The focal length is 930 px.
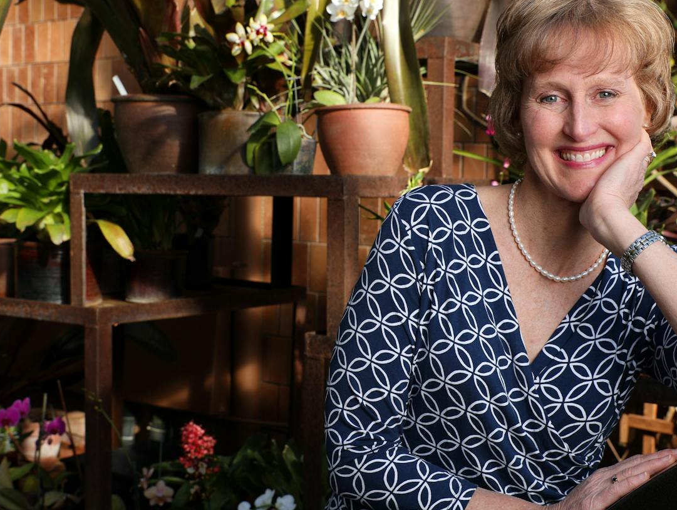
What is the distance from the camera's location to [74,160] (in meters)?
2.37

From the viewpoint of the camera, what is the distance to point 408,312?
52.0 inches

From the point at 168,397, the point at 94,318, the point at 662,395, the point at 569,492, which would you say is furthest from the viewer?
the point at 168,397

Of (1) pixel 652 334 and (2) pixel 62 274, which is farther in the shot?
(2) pixel 62 274

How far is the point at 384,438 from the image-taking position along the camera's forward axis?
1.28 m

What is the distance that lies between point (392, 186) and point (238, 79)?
1.44 ft

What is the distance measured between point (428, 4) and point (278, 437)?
166cm

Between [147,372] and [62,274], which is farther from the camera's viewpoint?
[147,372]

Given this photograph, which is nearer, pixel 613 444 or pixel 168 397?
pixel 613 444

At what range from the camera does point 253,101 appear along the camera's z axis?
2.22 meters

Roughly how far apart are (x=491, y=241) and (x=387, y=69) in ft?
2.35

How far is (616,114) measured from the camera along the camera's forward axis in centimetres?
128

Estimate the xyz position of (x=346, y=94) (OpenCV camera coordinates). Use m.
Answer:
(0.02, -0.37, 2.13)

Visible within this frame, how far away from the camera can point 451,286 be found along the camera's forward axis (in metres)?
1.33

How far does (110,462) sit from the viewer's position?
7.46 feet

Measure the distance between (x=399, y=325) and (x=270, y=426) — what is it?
2.08 m

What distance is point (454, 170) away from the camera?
3.12m

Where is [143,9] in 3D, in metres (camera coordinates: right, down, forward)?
(-0.46, -0.58, 2.20)

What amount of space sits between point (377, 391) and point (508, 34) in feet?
1.79

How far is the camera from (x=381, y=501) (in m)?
1.25

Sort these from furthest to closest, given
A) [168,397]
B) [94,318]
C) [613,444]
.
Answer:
[168,397], [613,444], [94,318]

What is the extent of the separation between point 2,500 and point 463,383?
1655mm

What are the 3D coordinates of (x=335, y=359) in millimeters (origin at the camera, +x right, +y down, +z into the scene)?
(-3, 148, 1320)
